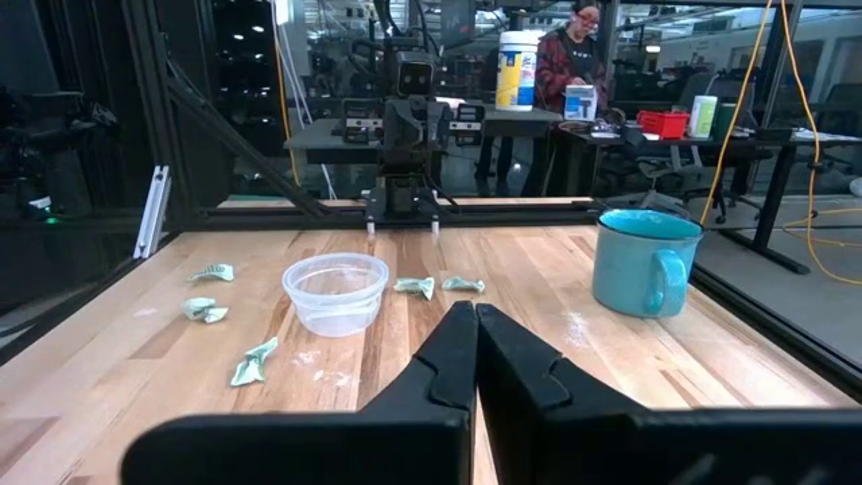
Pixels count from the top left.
> From the camera's view, which side of the teal mug, right or left, is farther from the gripper?
1) left
2) right
2
> Splitting the image down the middle and listing items per half, on which half's list, right or left, does the teal mug not appear?
1) left
2) right
1
